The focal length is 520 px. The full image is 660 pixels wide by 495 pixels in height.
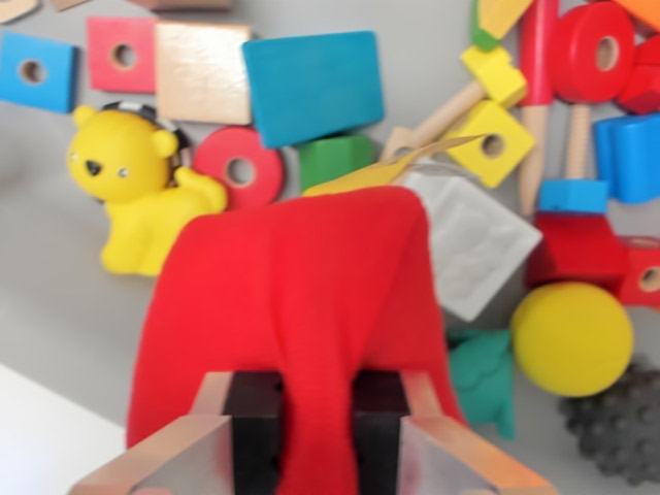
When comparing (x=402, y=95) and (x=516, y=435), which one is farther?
(x=516, y=435)

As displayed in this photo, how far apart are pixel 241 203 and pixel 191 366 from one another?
0.18 meters

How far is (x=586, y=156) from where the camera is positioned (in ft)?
0.95

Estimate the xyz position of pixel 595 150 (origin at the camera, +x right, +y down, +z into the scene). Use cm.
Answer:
(14.0, -5.4, 28.5)

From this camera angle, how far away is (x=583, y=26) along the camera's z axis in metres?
0.25

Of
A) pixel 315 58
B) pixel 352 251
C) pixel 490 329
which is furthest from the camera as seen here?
pixel 490 329

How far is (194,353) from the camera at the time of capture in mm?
109

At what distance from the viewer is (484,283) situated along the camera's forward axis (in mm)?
255

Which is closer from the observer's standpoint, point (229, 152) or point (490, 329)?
point (229, 152)

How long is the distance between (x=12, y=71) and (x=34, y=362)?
0.14 m

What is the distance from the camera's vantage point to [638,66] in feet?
0.87

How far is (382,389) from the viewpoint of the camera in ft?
0.34

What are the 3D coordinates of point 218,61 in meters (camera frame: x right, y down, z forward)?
(-0.058, -0.091, 0.253)

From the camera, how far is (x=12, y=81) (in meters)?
0.27

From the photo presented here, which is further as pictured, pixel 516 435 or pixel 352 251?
pixel 516 435

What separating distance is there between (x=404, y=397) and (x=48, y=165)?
0.26 meters

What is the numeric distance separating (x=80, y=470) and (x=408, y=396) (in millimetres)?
328

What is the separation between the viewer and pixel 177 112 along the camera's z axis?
0.26m

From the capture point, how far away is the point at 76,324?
9.99 inches

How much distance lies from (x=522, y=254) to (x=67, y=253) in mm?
228

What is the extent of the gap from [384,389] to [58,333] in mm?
205

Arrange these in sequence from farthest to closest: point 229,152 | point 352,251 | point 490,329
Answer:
point 490,329 → point 229,152 → point 352,251

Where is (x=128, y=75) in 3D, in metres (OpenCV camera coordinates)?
(-0.105, -0.087, 0.265)
